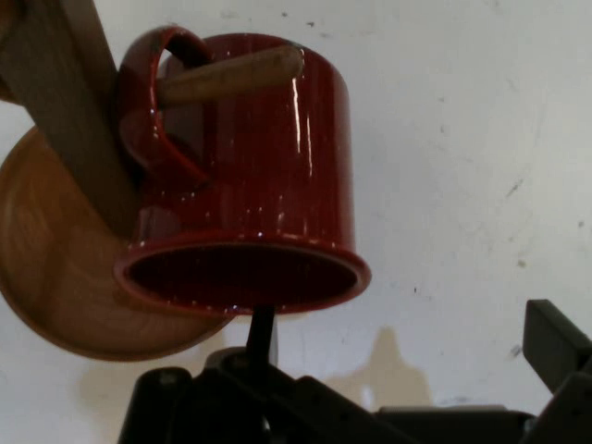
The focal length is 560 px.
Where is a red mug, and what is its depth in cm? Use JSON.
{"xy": [245, 226], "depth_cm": 18.4}
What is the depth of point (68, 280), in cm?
29.2
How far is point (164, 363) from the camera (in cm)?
29.4
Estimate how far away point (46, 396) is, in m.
0.284
